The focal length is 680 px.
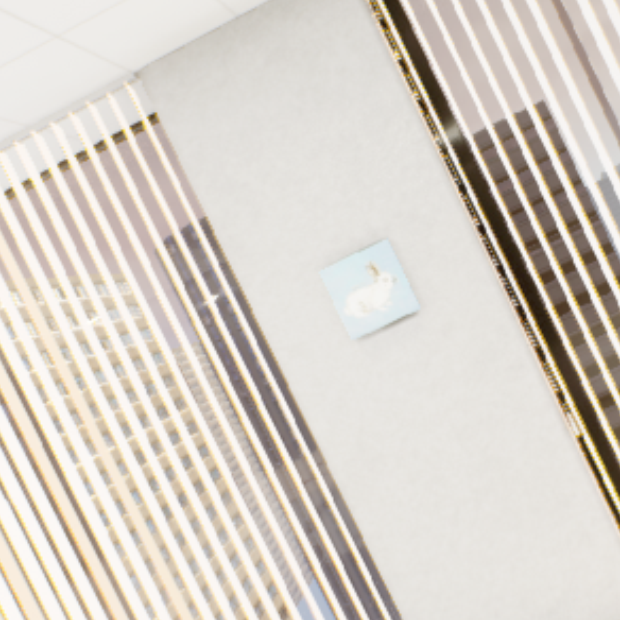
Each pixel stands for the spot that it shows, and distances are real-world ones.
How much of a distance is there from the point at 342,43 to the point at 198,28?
22.7 inches

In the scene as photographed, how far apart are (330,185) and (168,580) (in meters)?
81.9

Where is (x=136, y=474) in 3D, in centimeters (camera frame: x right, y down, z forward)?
(-1779, 1806, 8155)

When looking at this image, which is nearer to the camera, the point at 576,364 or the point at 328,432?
the point at 328,432

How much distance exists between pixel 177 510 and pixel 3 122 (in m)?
86.2

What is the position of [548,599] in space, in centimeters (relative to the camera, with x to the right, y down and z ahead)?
(102, 122, 275)

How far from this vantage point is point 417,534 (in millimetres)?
2880

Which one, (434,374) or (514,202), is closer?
(434,374)

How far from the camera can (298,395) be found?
117 inches

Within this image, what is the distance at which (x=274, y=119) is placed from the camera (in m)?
2.89

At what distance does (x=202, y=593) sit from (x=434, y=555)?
281 feet

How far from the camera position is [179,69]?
2.99m

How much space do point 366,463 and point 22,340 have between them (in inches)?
3064

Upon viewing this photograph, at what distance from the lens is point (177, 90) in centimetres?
300

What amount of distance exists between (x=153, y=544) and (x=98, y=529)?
26.1ft

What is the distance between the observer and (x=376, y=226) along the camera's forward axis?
281 cm

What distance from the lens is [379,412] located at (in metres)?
2.88

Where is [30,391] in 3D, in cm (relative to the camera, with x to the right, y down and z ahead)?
(-2563, 777, 7347)

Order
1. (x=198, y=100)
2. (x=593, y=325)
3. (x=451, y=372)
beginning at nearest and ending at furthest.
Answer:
(x=451, y=372) → (x=198, y=100) → (x=593, y=325)

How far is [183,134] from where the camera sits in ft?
9.88

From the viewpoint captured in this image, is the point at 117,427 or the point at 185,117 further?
the point at 117,427

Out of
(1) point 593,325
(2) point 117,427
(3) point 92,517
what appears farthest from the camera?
(2) point 117,427

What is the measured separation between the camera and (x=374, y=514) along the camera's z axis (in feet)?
9.60
